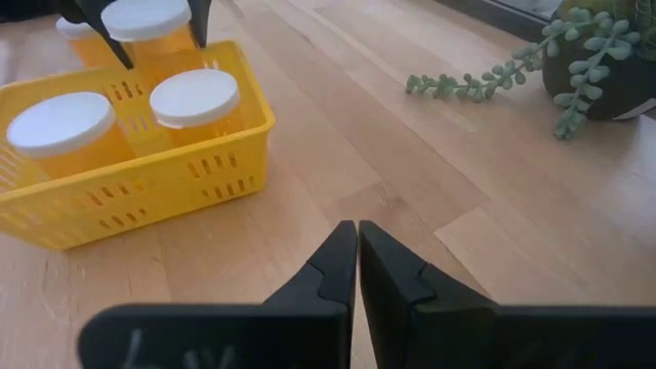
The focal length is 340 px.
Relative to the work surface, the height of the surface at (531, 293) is 0.0 centimetres.
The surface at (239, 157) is 4.2 centimetres above the work surface.
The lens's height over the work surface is 16.4 centimetres.
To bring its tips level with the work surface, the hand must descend 7.0 centimetres.
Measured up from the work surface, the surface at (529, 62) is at 3.6 centimetres.
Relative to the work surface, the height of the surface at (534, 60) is 3.8 centimetres.
